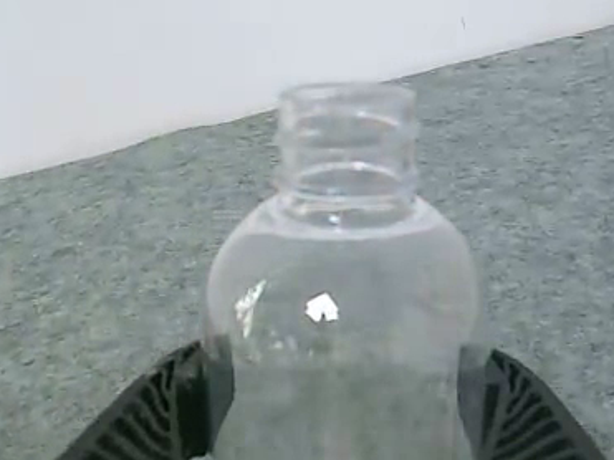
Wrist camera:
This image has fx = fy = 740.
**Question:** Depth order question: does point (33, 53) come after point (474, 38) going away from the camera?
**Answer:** No.

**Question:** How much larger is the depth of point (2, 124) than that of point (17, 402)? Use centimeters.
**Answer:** 13.9 centimeters.

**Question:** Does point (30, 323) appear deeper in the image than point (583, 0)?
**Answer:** No.

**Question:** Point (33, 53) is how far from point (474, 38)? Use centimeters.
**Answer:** 28.4 centimeters.

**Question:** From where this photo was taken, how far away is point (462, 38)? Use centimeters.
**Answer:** 51.0 centimeters.

